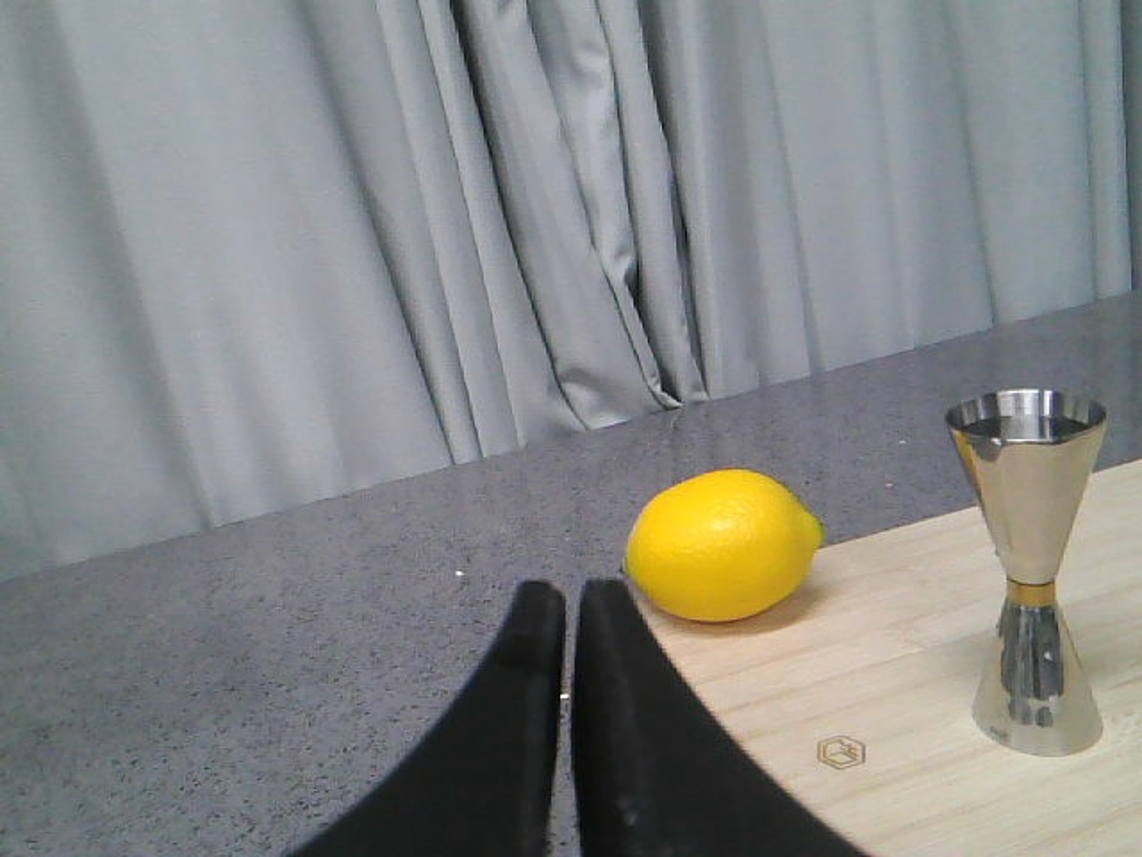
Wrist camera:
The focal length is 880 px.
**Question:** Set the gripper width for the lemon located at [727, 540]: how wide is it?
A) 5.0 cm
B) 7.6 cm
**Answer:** B)

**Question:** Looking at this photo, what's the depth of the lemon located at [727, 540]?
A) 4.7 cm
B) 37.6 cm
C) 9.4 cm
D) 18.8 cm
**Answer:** B)

